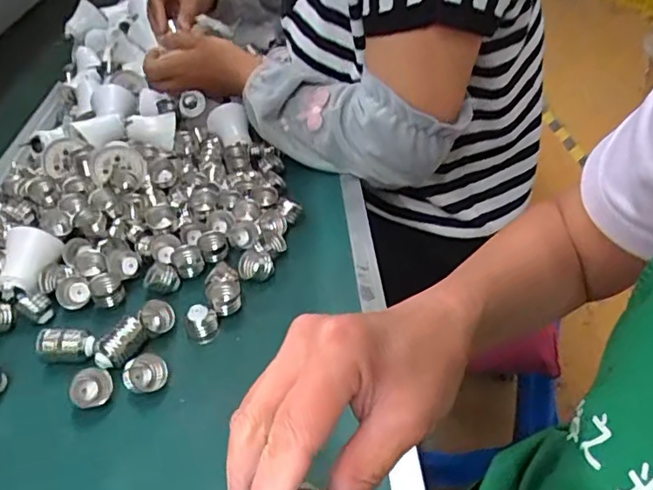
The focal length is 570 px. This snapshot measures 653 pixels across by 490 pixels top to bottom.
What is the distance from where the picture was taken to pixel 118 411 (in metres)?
0.40

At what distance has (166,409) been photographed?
400 millimetres

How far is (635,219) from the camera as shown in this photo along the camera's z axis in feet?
1.00

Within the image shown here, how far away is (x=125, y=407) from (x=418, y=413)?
0.825 ft

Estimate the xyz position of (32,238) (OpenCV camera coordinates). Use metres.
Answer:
(-0.259, -0.006, 0.502)

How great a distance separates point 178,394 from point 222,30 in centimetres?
62.7

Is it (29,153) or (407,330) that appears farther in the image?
(29,153)

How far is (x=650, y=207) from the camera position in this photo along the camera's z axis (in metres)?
0.29

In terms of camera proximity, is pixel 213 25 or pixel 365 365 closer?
pixel 365 365

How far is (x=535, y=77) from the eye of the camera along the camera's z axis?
65.7 centimetres

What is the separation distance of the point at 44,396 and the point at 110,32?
0.66 meters

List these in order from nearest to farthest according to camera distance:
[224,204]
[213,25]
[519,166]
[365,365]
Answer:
[365,365]
[224,204]
[519,166]
[213,25]

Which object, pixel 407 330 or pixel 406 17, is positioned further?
pixel 406 17

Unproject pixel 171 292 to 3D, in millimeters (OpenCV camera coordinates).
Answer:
(-134, 41, 491)

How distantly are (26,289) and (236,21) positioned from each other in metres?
0.55

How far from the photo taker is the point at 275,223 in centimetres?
54.1

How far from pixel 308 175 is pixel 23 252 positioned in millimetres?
288

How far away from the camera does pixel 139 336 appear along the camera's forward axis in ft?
1.44

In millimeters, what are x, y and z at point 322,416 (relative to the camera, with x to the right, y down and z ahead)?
(-2, 63, 210)

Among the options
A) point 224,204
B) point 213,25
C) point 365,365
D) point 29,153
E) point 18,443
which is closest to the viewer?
point 365,365

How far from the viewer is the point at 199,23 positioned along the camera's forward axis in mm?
798

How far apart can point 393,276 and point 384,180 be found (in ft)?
0.71

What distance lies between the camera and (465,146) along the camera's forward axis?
2.135ft
